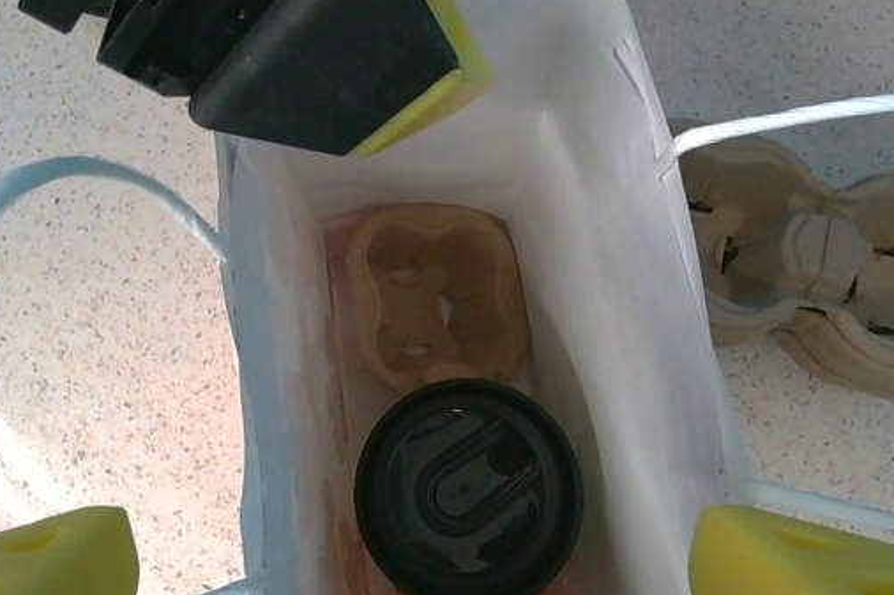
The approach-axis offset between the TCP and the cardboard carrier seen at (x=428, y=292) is 11.7 inches.
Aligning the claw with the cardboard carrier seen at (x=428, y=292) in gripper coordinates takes 0.5 inches to the right and 4.5 inches down.
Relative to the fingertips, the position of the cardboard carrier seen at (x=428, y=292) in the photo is higher.
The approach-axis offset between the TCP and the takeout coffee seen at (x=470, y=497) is 5.1 inches.
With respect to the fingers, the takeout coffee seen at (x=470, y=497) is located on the right.
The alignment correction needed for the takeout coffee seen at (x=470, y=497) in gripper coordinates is 0.9 inches to the right and 4.5 inches down.
